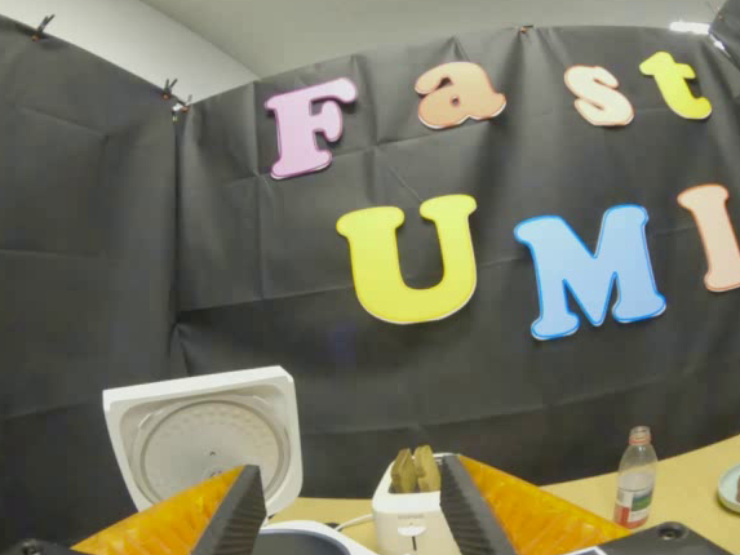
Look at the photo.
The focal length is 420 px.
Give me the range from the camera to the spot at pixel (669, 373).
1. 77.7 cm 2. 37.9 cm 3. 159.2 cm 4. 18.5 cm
1.
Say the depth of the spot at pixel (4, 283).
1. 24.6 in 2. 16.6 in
1.
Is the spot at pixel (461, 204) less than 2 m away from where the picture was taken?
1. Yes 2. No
1.
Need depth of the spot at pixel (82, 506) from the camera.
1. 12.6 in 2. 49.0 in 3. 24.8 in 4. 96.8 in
3.
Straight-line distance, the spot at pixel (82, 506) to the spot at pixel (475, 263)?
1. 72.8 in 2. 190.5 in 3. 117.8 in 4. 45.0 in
4.
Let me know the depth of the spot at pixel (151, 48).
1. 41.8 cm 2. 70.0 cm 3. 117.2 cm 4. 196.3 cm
4.
